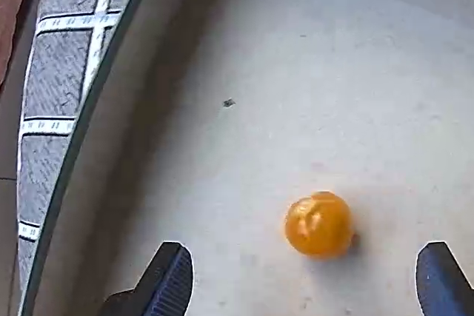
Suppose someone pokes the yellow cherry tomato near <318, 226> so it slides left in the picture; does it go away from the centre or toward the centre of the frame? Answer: toward the centre
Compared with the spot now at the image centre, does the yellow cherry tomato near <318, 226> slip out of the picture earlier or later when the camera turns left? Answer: earlier
